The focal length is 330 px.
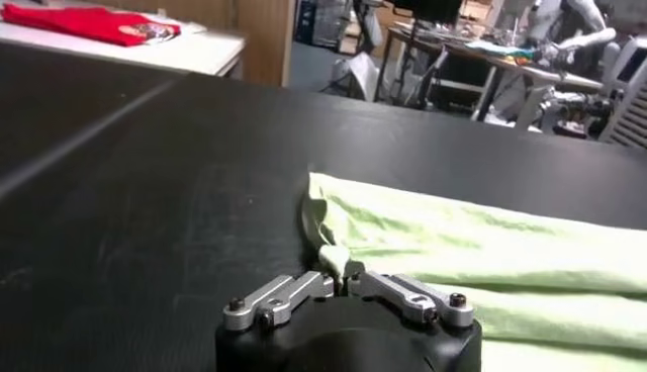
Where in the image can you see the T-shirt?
(475, 263)

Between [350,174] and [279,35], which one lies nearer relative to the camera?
[350,174]

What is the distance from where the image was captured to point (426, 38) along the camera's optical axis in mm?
2341

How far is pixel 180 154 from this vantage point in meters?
0.330

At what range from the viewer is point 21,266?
0.192m

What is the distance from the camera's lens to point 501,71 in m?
2.212

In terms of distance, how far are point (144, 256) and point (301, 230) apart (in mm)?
111

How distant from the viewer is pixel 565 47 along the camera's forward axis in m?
2.276

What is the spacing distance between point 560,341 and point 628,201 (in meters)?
0.307

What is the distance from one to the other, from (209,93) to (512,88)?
337.9 centimetres

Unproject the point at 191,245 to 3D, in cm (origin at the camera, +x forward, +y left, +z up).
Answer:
(23.0, 9.2, -4.0)

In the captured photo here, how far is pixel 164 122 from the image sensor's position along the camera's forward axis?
1.257 feet

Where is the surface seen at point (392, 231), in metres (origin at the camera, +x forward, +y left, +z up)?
(0.276, -0.057, -0.037)

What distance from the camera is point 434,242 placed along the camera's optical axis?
0.271 meters

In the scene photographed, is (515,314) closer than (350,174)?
Yes

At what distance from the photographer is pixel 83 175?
27.5 centimetres

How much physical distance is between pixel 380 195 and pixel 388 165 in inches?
3.62

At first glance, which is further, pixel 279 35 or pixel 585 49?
pixel 585 49
